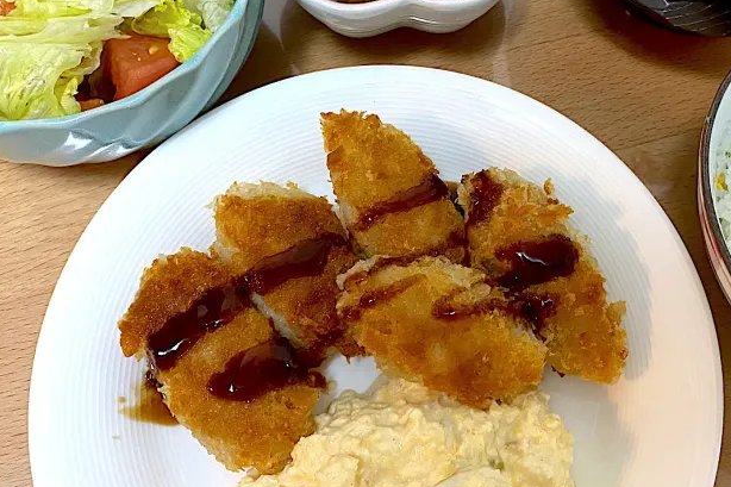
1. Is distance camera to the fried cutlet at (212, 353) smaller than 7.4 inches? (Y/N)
N
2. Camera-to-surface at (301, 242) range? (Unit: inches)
11.8 inches
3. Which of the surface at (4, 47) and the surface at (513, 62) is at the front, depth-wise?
the surface at (4, 47)
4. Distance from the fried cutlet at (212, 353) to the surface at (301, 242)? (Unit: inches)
1.6 inches
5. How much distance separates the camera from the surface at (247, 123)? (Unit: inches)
12.4 inches
